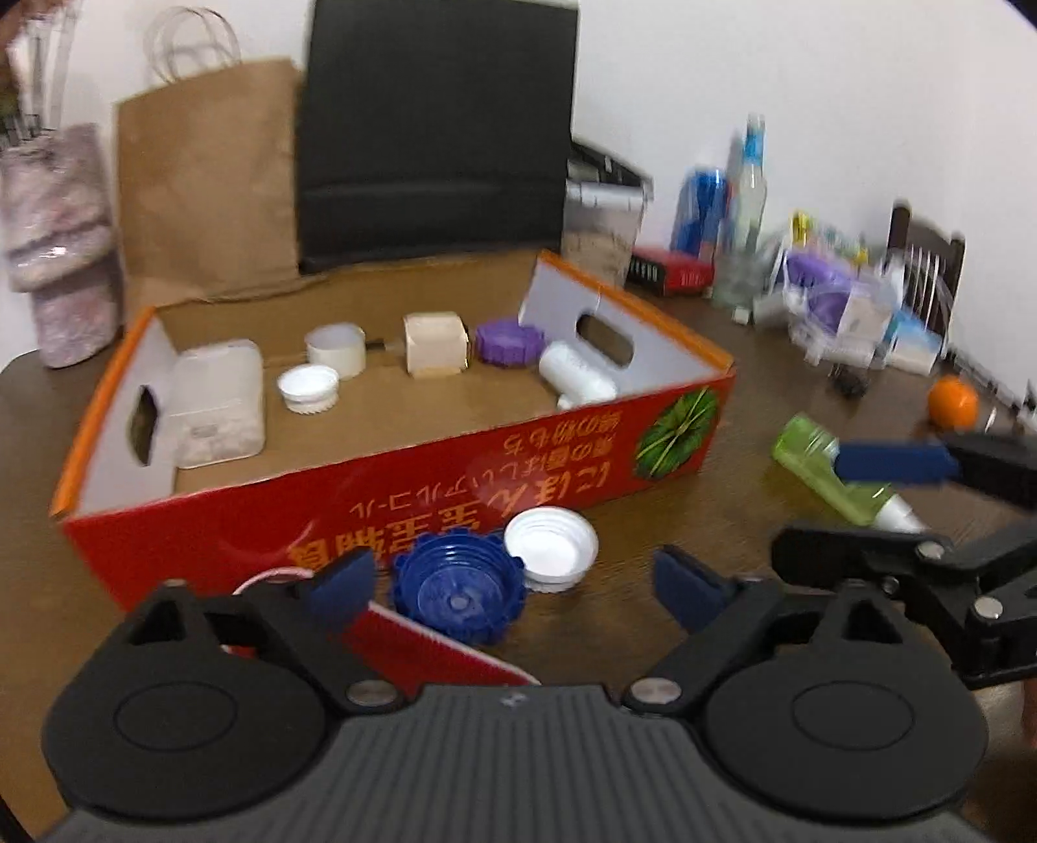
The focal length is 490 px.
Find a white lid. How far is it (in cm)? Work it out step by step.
Position in the image: (556, 543)
Endpoints: (505, 545), (597, 545)
Size in the image = 597 - 505 = 92 px
Real size ~ 4.0 cm
Depth = focal length * real size / size in the image = 490 * 4.0 / 92 = 21.3 cm
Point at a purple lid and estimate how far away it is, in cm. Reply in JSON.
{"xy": [502, 340], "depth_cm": 35.7}
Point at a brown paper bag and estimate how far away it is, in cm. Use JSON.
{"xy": [207, 147], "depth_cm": 32.4}
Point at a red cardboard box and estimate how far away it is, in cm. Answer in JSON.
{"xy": [408, 458], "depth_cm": 17.0}
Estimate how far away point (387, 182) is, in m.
0.377
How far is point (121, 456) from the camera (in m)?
0.174
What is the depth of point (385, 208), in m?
0.389
